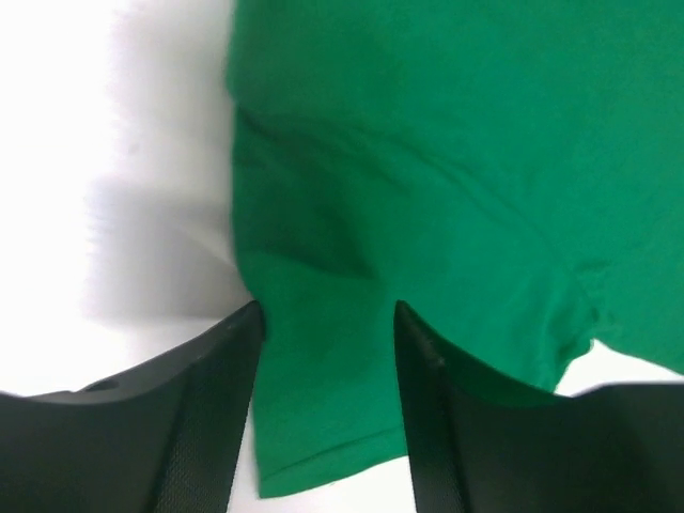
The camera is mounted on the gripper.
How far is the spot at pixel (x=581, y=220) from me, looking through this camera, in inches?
7.7 in
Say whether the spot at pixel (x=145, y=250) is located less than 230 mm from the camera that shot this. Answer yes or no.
Yes
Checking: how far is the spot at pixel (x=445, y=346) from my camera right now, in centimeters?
10.0 cm
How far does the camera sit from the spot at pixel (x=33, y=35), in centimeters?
9.8 cm
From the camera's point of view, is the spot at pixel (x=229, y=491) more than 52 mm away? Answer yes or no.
Yes
